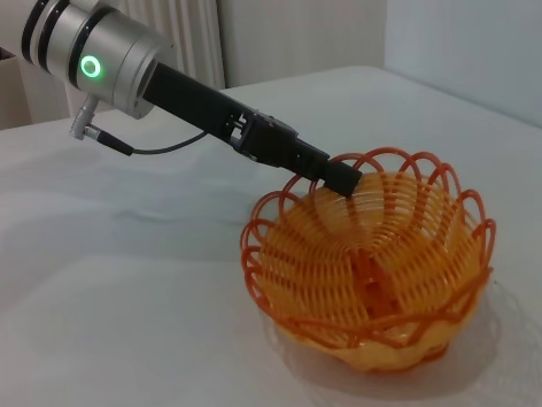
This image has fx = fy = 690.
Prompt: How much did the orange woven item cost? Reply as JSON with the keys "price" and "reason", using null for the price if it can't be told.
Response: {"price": null, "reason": "The photo doesn't show what it cost."}

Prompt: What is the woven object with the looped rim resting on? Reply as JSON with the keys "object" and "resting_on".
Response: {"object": "woven basket", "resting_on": "white table"}

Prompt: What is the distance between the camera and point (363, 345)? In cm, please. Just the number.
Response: 31.0

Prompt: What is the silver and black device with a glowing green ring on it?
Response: A robot arm with a gripper

